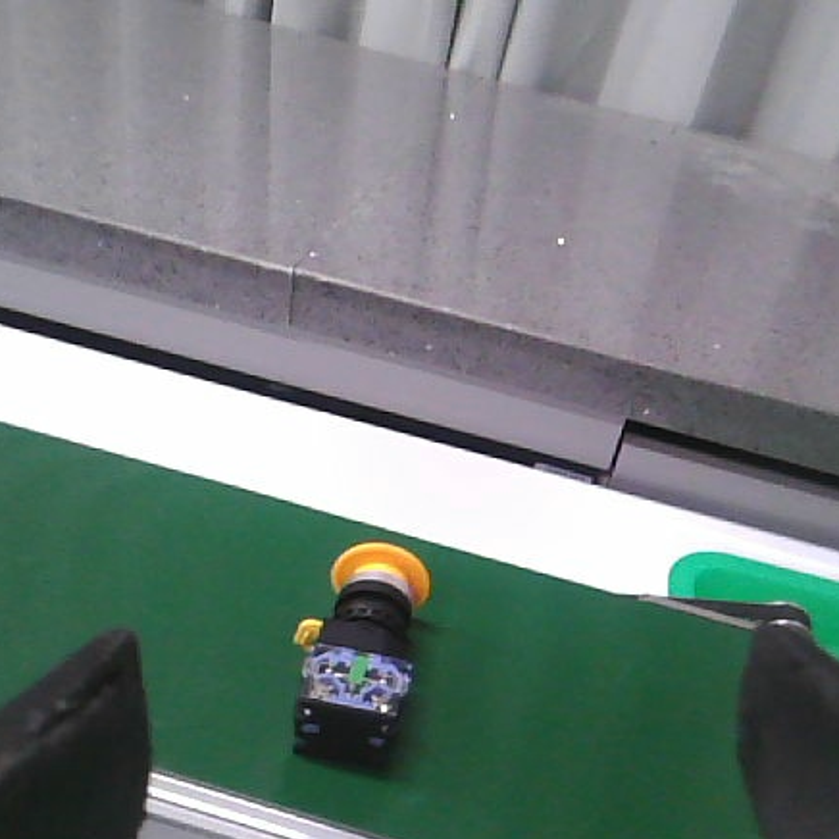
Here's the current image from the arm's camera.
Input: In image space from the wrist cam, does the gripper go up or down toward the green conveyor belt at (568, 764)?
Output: down
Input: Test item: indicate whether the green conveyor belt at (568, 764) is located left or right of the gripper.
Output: right
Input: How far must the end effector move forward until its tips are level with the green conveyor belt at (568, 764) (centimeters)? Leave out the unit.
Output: 18.0
